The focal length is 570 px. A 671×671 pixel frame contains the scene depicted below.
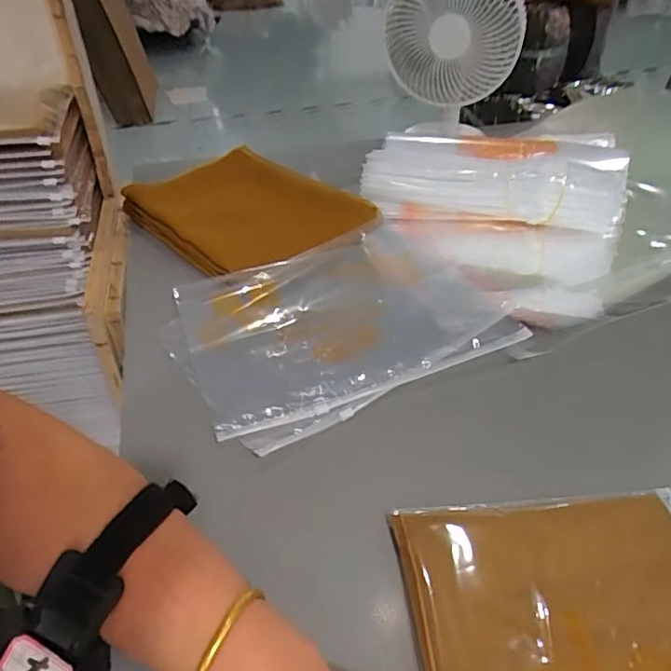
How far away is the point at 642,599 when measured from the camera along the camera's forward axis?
1.152 feet

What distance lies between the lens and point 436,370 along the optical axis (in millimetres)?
507

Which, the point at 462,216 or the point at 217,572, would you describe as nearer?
the point at 217,572

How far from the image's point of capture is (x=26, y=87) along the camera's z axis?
686mm

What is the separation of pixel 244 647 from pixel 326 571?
16.2 centimetres

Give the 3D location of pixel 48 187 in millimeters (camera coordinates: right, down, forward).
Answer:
(-299, -154, 597)

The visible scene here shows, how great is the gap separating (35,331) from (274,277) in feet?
1.06

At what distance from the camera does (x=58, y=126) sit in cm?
59.5

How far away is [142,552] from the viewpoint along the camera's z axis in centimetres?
28.8

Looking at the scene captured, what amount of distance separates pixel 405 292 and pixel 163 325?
0.25 m

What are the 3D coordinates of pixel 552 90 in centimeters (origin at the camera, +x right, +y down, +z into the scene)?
(45.1, -50.9, 119.0)

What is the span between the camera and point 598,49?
47.21 inches

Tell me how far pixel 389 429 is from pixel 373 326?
0.13 meters

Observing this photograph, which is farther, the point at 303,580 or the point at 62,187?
the point at 62,187

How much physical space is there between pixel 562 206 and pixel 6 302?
660mm

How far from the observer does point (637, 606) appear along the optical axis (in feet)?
1.14

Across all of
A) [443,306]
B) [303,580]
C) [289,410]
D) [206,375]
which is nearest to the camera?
[303,580]

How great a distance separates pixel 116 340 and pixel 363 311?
0.912 feet

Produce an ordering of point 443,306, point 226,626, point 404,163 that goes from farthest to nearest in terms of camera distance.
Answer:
point 404,163
point 443,306
point 226,626

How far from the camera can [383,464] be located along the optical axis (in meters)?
0.46

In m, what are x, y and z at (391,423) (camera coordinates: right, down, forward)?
(0.047, 0.073, 0.475)

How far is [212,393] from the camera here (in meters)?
0.50

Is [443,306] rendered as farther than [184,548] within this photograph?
Yes
